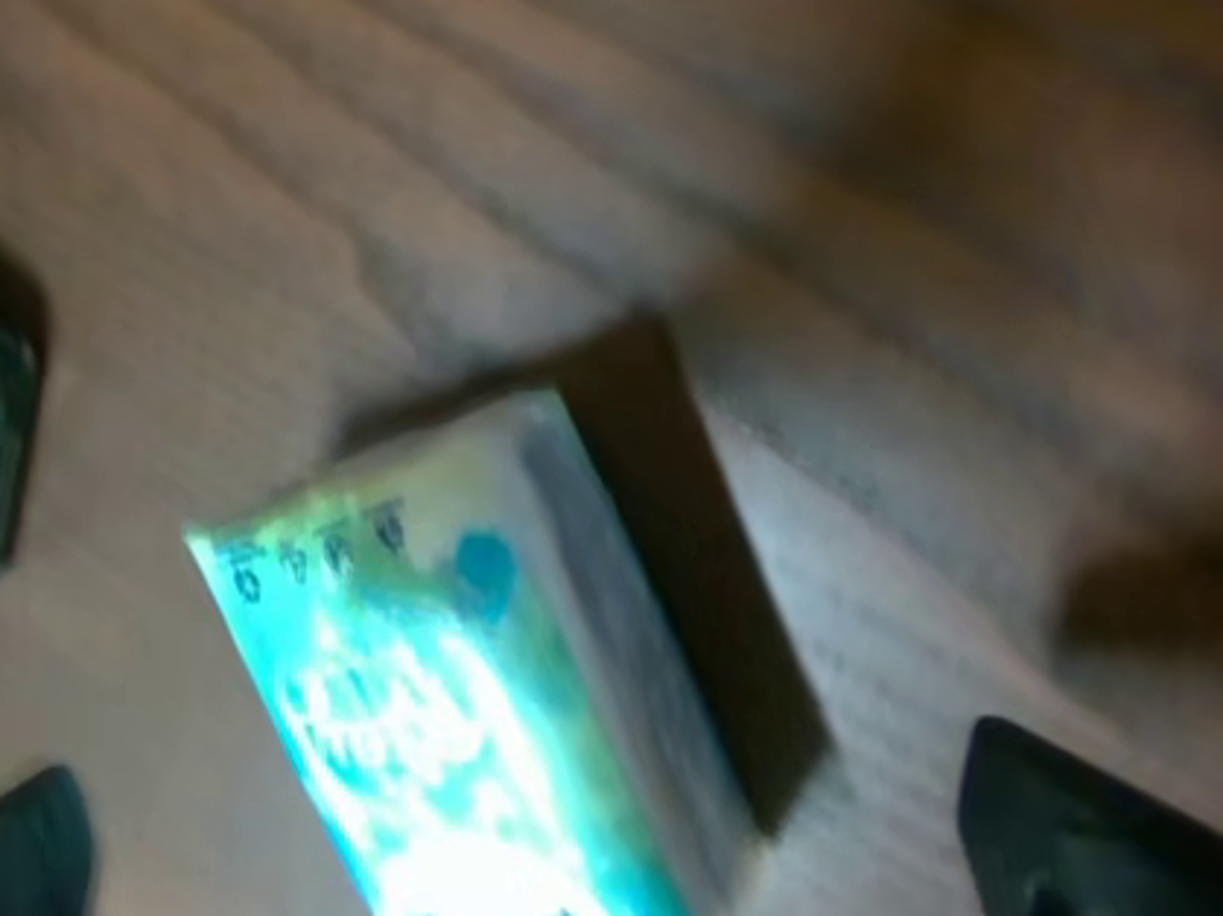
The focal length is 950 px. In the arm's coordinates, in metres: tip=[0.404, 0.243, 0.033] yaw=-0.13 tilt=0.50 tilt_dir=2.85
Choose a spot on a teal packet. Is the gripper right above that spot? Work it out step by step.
Teal packet: at (433, 593)
Spot straight below the gripper: (561, 746)
Gap right in the picture ~ -0.015 m
Gap up in the picture ~ 0.017 m
Picture right, in the arm's axes = (cos(yaw), sin(yaw)) = (cos(-0.13), sin(-0.13)) = (0.992, -0.130)
Picture up, in the arm's axes = (-sin(yaw), cos(yaw)) = (0.130, 0.992)
Move = gap right * picture right + gap up * picture up = -0.015 * (0.992, -0.130) + 0.017 * (0.130, 0.992) = (-0.013, 0.019) m
New position = tip + move = (0.404, 0.243) + (-0.013, 0.019) = (0.391, 0.262) m
Distance to move = sqrt((-0.013)**2 + 0.019**2) = 0.023 m
Lined up (within 0.02 m)? 0.023 >= 0.02, so no
